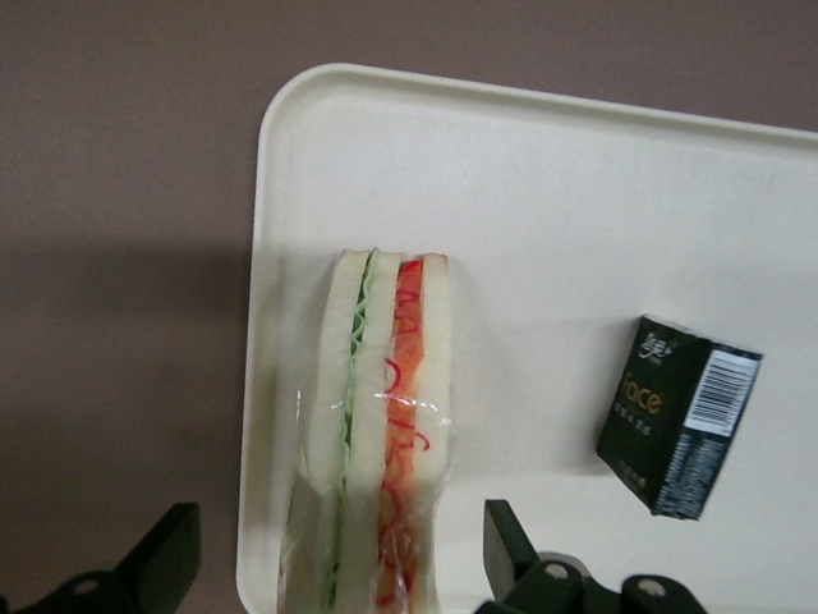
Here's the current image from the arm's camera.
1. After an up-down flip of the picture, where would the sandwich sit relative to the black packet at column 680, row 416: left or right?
Left.
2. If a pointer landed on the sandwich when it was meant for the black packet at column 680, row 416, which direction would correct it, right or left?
Right.
